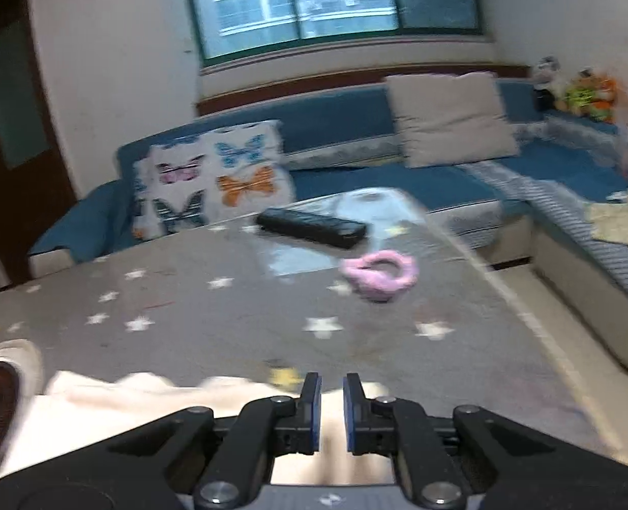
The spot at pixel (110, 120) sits 5.7 feet from the camera.
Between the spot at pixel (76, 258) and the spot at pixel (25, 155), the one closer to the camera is the spot at pixel (76, 258).
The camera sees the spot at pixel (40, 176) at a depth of 6.3 feet.
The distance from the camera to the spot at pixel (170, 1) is 5.1 feet.
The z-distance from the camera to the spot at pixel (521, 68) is 6.5 feet.
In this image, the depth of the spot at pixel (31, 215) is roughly 6.6 feet.
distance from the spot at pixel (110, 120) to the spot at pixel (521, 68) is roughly 8.2 feet
